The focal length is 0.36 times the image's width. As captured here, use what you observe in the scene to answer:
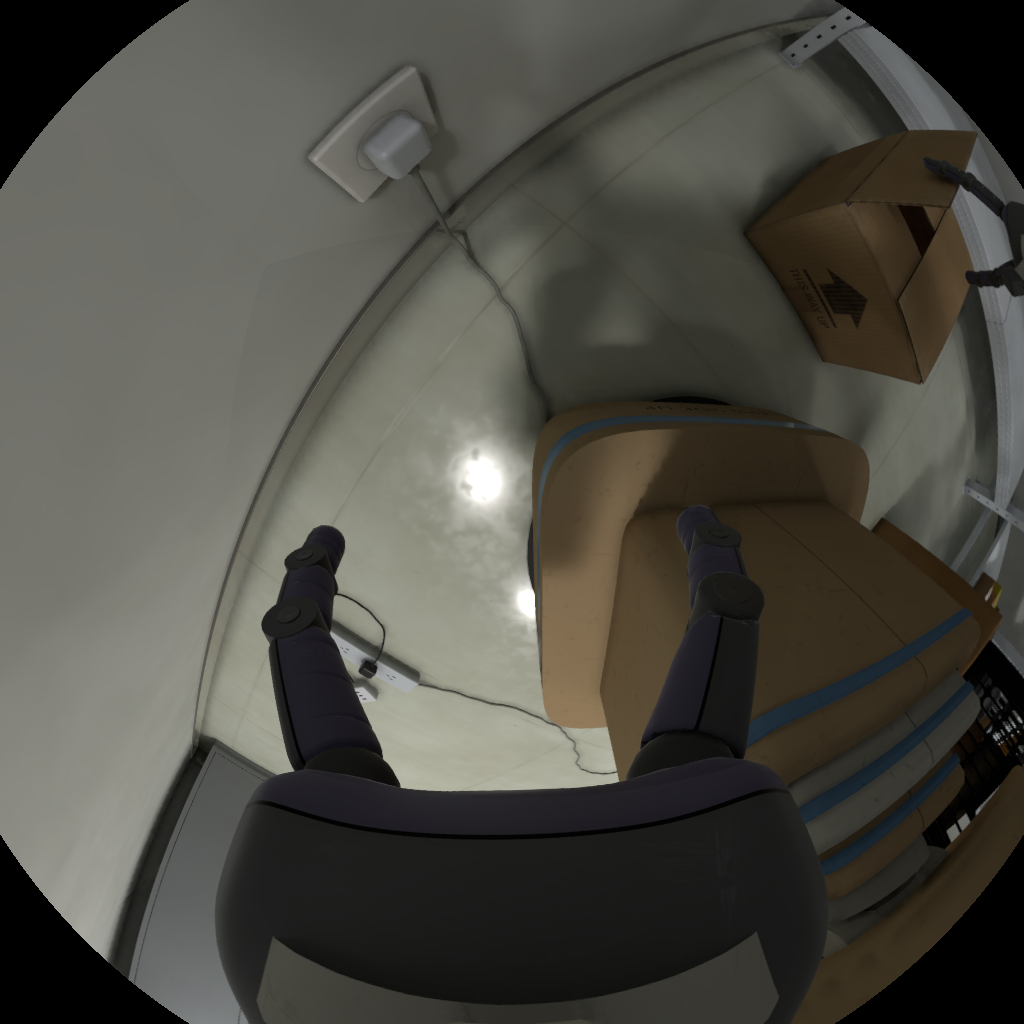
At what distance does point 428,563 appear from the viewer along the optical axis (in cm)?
62.5

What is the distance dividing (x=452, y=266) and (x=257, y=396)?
0.311 metres

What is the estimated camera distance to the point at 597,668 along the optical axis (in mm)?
469

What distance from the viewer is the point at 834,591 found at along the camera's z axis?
0.685 feet

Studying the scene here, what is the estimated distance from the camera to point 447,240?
380mm

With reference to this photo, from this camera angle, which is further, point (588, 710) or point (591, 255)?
point (588, 710)

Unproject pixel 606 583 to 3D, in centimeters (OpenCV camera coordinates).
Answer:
(10.9, 8.2, 40.4)

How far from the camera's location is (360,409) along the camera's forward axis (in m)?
0.506

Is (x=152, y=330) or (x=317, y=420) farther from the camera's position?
(x=317, y=420)

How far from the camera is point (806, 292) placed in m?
0.362

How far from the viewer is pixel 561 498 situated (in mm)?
358

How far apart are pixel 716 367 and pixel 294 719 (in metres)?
0.620

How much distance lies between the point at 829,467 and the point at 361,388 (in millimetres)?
663

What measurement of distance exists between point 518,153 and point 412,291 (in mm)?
240

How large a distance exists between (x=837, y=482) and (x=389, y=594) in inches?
29.97

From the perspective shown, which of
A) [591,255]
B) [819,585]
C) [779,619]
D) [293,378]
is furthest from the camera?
[591,255]

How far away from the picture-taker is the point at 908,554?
19.29 inches

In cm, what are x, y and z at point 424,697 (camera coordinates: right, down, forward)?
(-21.4, 45.5, 79.8)

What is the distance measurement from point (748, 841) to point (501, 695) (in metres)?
0.869

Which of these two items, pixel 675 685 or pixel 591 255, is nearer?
pixel 675 685

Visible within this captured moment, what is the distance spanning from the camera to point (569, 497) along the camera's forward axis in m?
0.358

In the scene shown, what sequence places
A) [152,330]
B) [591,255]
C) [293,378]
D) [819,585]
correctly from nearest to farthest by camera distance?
[152,330]
[819,585]
[293,378]
[591,255]

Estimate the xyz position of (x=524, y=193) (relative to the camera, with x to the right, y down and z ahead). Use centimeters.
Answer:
(1.7, -44.3, 37.2)
